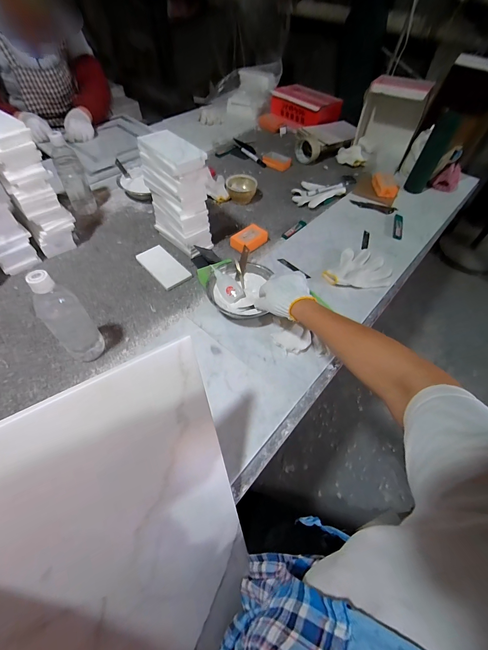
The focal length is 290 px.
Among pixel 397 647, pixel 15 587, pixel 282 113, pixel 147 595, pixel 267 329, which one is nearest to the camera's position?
pixel 397 647

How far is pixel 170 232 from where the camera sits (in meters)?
0.780

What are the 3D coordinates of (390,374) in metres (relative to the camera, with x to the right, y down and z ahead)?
(0.181, 0.061, 0.356)

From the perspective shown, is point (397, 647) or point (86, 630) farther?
point (86, 630)

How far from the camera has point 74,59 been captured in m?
1.173

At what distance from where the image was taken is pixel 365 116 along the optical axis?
3.738 ft

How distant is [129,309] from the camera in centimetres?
66.4

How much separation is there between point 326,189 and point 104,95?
3.455 feet

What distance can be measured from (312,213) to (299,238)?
0.151 metres

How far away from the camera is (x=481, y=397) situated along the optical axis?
1.720m

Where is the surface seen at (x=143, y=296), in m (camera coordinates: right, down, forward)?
(-0.240, -0.069, 0.689)

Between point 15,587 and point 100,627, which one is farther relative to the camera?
point 100,627

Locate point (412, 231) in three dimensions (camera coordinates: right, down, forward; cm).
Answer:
(52.1, -29.0, 89.0)

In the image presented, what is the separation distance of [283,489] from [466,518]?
1.137 meters

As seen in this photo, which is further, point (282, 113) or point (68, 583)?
point (282, 113)

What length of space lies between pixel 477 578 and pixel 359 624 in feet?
0.265

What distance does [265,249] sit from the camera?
81.6 centimetres

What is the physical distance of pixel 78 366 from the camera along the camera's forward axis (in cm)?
57.4

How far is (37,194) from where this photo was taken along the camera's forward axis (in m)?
0.649

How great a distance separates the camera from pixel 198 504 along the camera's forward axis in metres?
0.395

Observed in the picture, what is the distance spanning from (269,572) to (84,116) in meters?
1.474

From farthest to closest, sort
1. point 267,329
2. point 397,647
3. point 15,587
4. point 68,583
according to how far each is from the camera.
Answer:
1. point 267,329
2. point 68,583
3. point 15,587
4. point 397,647

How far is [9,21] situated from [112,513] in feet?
5.354
